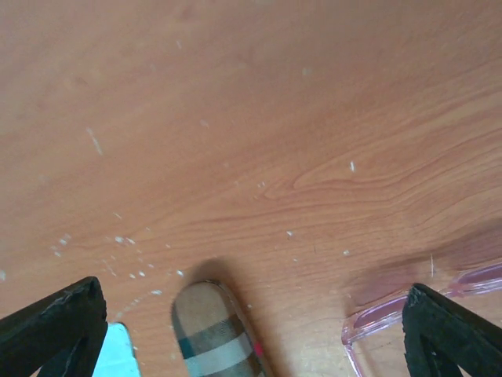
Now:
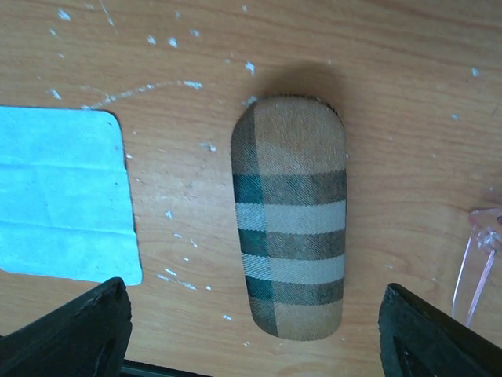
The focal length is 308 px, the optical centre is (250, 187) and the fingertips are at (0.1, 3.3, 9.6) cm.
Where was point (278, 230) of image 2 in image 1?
[208, 372]
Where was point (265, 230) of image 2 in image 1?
[202, 374]
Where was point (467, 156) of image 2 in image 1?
[319, 280]
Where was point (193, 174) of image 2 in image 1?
[171, 349]
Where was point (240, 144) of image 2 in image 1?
[174, 321]
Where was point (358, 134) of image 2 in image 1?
[249, 290]
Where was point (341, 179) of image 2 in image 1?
[228, 324]
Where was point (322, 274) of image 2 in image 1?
out of view
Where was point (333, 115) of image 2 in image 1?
[212, 287]
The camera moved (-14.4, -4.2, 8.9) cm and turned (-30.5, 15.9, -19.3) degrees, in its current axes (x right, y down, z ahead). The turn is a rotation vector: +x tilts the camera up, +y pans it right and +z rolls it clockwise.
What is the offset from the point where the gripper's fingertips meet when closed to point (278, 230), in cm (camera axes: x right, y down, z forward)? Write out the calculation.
In image 1: (208, 372)
Lens distortion: small
Corrected for the turn = (208, 372) rotated by (30.5, -15.9, 19.3) degrees = (96, 163)
Shift in x = 96 - 278 = -182 px
Pixels from centre = 96 - 250 = -154 px
Depth = (focal length * move right - pixels from centre * move ahead) / shift = (308 * (-14.4) - (-154) * 8.9) / (-182) = (-4435.2 - (-1370.6)) / (-182) = -3064.6 / (-182) = 16.8 cm
Right of the camera = (x - centre x) * depth / focal length = (278 - 250) * 16.8 / 308 = 1.5 cm
Down from the camera = (y - centre y) * depth / focal length = (230 - 187) * 16.8 / 308 = 2.3 cm
From the fingertips = (right, down, depth) - fingertips = (1.5, 2.3, 16.8) - (0.1, 3.3, 9.6) = (1.4, -1.0, 7.2) cm
Between the fingers? no
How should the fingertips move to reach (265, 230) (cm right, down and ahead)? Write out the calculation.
In image 1: (202, 374)
Lens distortion: small
Corrected for the turn = (202, 374) rotated by (30.5, -15.9, 19.3) degrees = (90, 163)
Shift in x = 90 - 265 = -175 px
Pixels from centre = 90 - 250 = -160 px
Depth = (focal length * move right - pixels from centre * move ahead) / shift = (308 * (-14.4) - (-160) * 8.9) / (-175) = (-4435.2 - (-1424)) / (-175) = -3011.2 / (-175) = 17.2 cm
Right of the camera = (x - centre x) * depth / focal length = (265 - 250) * 17.2 / 308 = 0.8 cm
Down from the camera = (y - centre y) * depth / focal length = (230 - 187) * 17.2 / 308 = 2.4 cm
From the fingertips = (right, down, depth) - fingertips = (0.8, 2.4, 17.2) - (0.1, 3.3, 9.6) = (0.7, -0.9, 7.6) cm
Between the fingers? no
